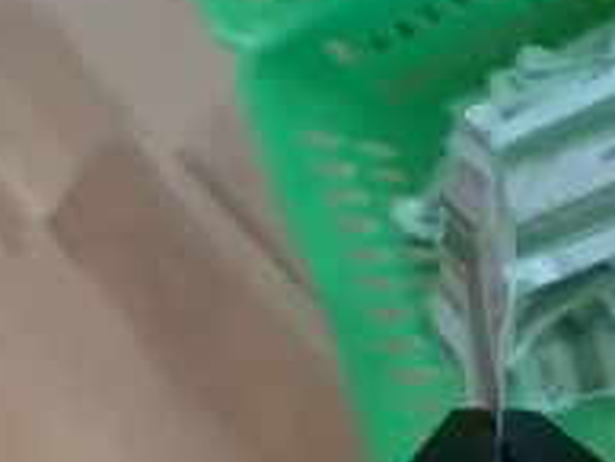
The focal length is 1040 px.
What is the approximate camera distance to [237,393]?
0.281m

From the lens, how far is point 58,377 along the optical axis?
30.7 cm

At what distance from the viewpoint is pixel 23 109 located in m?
0.323

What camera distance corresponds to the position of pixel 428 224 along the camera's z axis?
0.791 ft

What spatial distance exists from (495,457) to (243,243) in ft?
0.653

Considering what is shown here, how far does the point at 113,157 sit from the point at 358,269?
11.5cm

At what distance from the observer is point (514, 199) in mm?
218

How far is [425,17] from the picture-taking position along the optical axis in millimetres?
225

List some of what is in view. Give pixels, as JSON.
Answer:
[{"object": "strip", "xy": [479, 272]}]

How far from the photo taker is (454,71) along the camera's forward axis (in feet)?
0.814

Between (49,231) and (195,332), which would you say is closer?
(195,332)

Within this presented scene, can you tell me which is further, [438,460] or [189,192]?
[189,192]

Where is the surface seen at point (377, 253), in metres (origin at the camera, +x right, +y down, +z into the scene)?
(0.016, 0.005, 0.227)

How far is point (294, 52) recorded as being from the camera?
0.733ft

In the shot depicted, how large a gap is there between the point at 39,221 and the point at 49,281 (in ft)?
0.061

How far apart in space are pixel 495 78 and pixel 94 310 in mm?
136

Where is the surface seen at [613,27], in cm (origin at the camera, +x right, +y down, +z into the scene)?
(7.2, -4.8, 23.8)

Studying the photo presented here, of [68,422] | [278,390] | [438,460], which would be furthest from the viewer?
[68,422]
